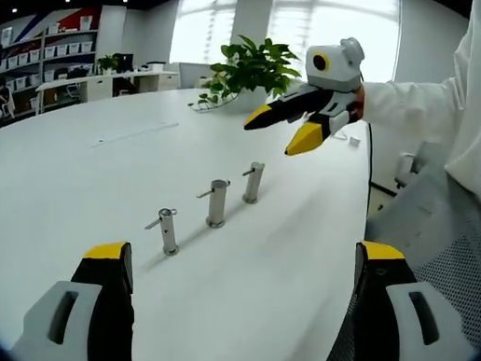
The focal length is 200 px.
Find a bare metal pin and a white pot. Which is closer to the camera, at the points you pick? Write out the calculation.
Bare metal pin: at (218, 190), depth ≈ 22.8 cm
White pot: at (249, 100), depth ≈ 85.4 cm
Depths: 22.8 < 85.4
Closer: bare metal pin
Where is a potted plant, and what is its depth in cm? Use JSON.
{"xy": [255, 72], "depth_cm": 79.7}
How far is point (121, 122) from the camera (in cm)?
55.3
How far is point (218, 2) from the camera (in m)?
2.729
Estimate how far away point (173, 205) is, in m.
0.277
